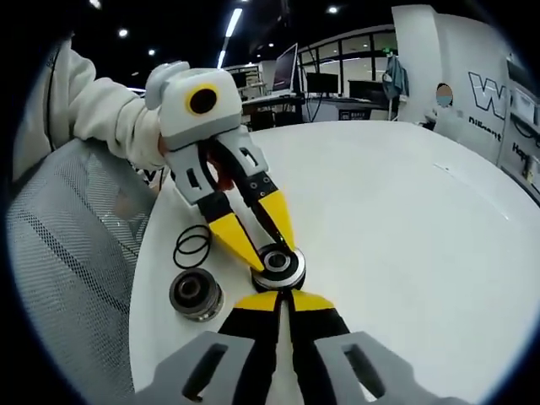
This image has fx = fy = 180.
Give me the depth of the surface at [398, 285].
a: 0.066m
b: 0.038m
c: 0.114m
c
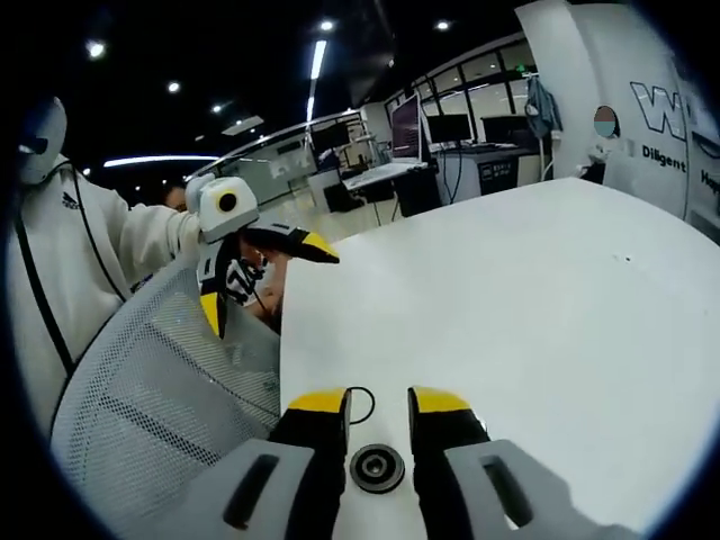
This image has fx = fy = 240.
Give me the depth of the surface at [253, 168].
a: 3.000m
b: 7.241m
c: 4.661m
c
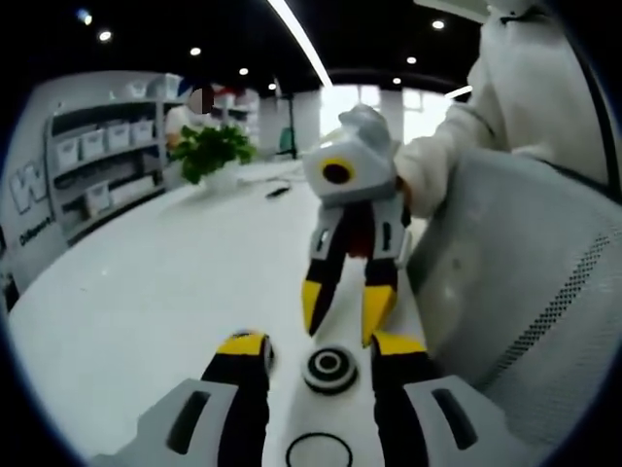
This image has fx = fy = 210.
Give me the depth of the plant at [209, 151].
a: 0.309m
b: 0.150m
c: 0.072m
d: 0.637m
d
